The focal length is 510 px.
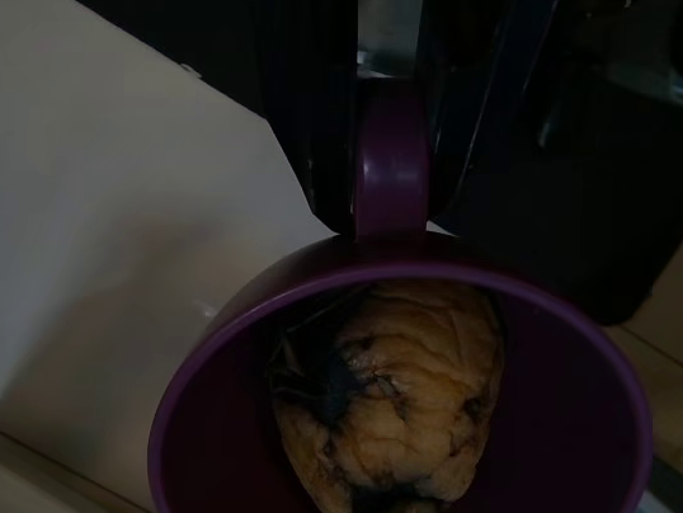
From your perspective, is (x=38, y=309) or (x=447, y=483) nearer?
(x=447, y=483)

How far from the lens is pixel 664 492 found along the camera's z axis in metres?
0.343

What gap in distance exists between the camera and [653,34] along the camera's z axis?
457 mm

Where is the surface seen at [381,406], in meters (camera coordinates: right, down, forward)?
(0.009, 0.034, 0.112)

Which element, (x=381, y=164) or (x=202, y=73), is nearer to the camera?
(x=381, y=164)

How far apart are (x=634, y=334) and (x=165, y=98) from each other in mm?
737

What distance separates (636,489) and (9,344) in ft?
2.554

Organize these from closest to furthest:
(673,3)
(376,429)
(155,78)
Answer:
(376,429) < (673,3) < (155,78)

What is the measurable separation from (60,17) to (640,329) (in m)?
0.897

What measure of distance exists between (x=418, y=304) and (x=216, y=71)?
24.51 inches

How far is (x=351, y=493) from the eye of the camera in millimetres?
118

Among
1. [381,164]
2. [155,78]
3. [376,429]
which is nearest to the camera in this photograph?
[381,164]

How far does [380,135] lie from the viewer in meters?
0.077

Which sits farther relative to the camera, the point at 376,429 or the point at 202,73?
the point at 202,73

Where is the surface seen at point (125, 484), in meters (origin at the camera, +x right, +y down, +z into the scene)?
(-0.322, 0.339, 0.718)

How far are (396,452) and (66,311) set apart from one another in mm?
685

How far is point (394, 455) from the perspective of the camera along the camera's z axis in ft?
0.374

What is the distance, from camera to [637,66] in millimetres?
490

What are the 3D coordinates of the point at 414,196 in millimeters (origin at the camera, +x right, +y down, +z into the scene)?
(12, -9, 81)

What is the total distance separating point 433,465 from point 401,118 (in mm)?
79

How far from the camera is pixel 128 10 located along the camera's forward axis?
63.3cm

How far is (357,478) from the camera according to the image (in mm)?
116

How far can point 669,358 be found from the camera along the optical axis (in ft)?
2.469
